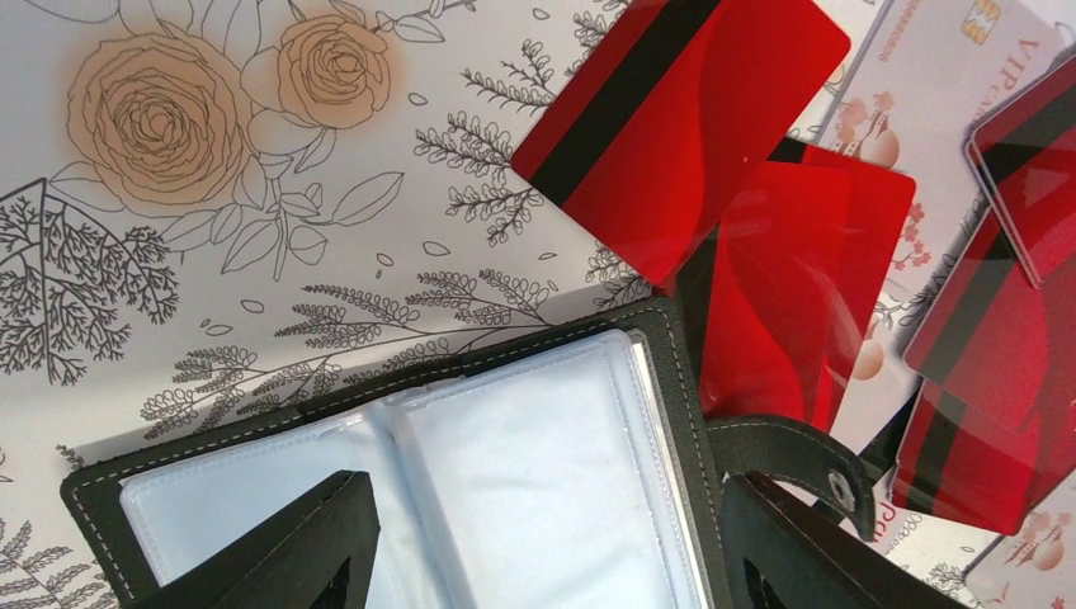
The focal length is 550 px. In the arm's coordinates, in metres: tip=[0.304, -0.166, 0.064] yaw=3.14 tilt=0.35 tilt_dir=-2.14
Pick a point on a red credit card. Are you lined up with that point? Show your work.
Red credit card: at (704, 72)
Spot straight below the gripper: (516, 415)
Offset right in the picture ≈ 0.053 m
Offset up in the picture ≈ 0.086 m
Picture right, in the arm's axes = (cos(yaw), sin(yaw)) = (cos(3.14), sin(3.14)) = (-1.000, 0.002)
Picture up, in the arm's axes = (-sin(yaw), cos(yaw)) = (-0.002, -1.000)
Move = offset right * picture right + offset up * picture up = 0.053 * (-1.000, 0.002) + 0.086 * (-0.002, -1.000) = (-0.053, -0.086) m
Target = tip + move = (0.304, -0.166) + (-0.053, -0.086) = (0.251, -0.252) m
Distance to move = sqrt((-0.053)^2 + (-0.086)^2) = 0.101 m
Lined up (within 0.02 m)? 0.101 >= 0.02, so no
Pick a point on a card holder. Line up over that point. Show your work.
Card holder: at (543, 457)
Spot straight below the gripper: (516, 415)
Offset right in the picture ≈ 0.006 m
Offset up in the picture ≈ -0.012 m
Picture right, in the arm's axes = (cos(yaw), sin(yaw)) = (cos(3.14), sin(3.14)) = (-1.000, 0.002)
Picture up, in the arm's axes = (-sin(yaw), cos(yaw)) = (-0.002, -1.000)
Move = offset right * picture right + offset up * picture up = 0.006 * (-1.000, 0.002) + (-0.012) * (-0.002, -1.000) = (-0.006, 0.012) m
Target = tip + move = (0.304, -0.166) + (-0.006, 0.012) = (0.298, -0.154) m
Distance to move = sqrt((-0.006)^2 + 0.012^2) = 0.013 m
Lined up already (within 0.02 m)? 0.013 < 0.02, so yes
